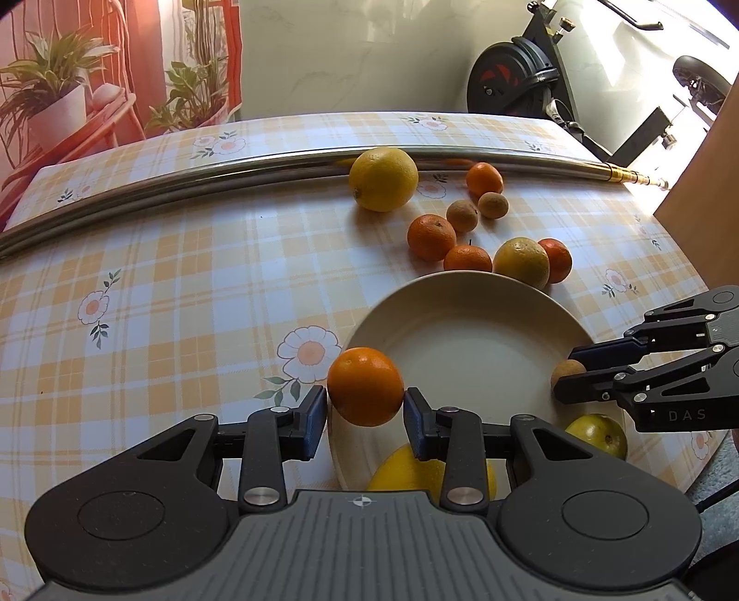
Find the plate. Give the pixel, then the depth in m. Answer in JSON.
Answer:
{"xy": [467, 332], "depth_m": 0.230}

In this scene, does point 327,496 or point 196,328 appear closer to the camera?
point 327,496

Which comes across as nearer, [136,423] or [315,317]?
[136,423]

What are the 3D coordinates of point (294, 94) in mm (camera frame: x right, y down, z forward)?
(-274, -877, 1170)

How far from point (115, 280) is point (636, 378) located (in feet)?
1.174

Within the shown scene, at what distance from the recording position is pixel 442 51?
115.4 centimetres

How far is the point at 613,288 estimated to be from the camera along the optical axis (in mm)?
285

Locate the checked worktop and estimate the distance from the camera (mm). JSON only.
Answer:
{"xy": [161, 287], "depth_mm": 227}

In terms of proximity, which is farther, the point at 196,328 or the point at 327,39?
the point at 327,39

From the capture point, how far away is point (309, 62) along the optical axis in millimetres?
1077

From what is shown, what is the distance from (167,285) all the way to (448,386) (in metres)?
0.211

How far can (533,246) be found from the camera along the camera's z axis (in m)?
0.235

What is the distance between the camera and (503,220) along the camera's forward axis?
0.313 m

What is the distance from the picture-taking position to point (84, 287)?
0.216 meters

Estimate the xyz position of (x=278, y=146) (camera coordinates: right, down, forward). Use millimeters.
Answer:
(-94, -184, 345)

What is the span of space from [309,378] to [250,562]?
0.537 feet

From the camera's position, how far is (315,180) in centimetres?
31.1

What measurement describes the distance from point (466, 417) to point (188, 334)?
7.34 inches

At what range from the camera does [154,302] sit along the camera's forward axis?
0.718ft
